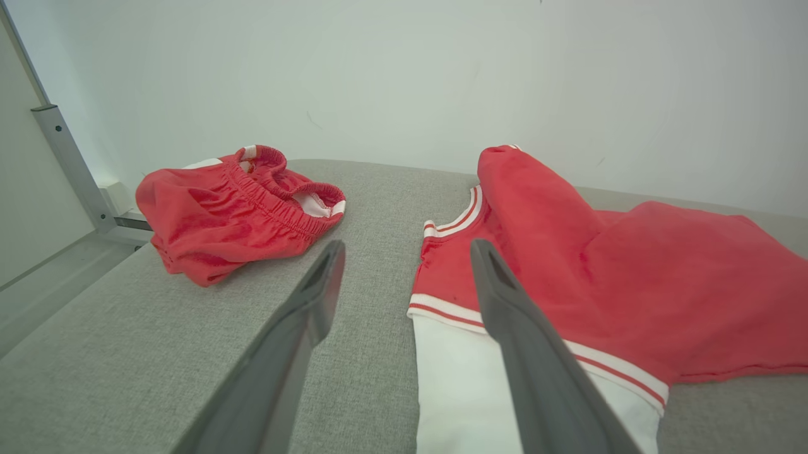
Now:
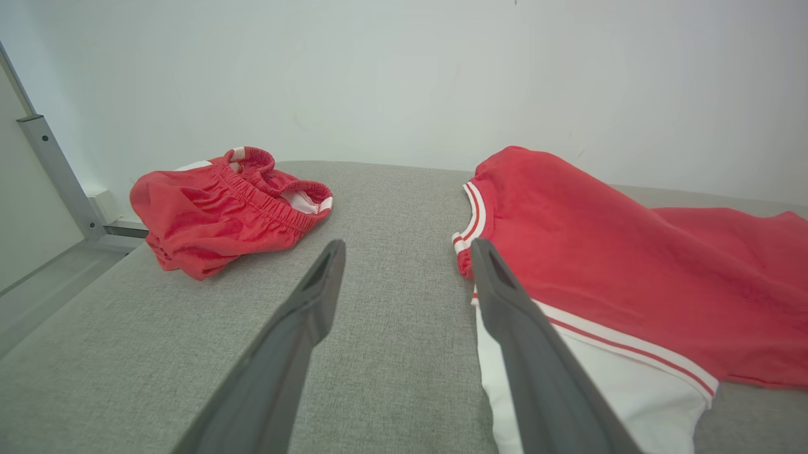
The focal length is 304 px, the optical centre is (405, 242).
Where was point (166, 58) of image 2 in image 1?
[180, 51]
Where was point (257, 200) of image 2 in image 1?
[267, 203]
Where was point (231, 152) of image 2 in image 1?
[242, 151]
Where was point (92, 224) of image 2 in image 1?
[103, 216]
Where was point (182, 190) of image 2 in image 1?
[189, 191]
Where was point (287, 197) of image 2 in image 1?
[298, 199]
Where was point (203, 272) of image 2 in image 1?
[208, 279]
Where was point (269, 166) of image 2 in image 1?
[280, 166]
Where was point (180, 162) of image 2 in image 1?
[189, 160]
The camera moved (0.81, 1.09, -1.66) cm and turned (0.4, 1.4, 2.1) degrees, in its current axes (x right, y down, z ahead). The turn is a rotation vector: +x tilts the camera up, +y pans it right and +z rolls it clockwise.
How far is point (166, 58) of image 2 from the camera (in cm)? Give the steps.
Match in image 1: (180, 51)
Lens distortion: too large to triangulate
Depth by eye ≈ 59.4 cm
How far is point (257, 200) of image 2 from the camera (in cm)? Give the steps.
Match in image 1: (267, 203)
Lens distortion: small
With the camera's turn undone = (267, 203) rotated by (-0.4, -1.4, -2.1) degrees = (257, 210)
Disparity in y = 210 − 200 = 10 px
Pixels from centre = 210 − 242 = -32 px
Depth = (focal length × move down − pixels from centre × move ahead) / disparity = (304 × 1.09 − (-32) × (-1.66)) / 10 = (331.36 − 53.12) / 10 = 278.24 / 10 = 27.8 cm
